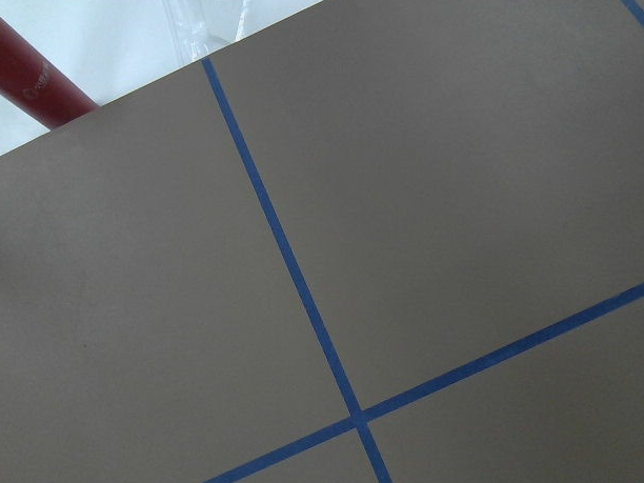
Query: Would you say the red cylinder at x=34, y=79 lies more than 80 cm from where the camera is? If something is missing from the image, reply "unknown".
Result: No.
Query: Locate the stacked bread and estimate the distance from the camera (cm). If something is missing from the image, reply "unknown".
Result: unknown
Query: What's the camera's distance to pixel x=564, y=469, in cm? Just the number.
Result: 36.3
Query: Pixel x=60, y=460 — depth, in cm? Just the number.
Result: 41.4
